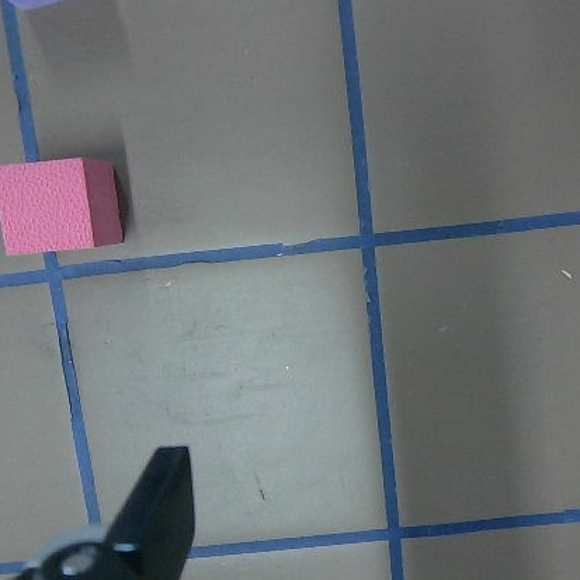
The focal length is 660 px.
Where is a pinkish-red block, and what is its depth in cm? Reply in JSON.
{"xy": [56, 207], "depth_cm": 43.1}
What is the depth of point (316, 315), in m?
0.504
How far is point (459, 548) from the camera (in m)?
0.534
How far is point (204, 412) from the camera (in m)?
0.517
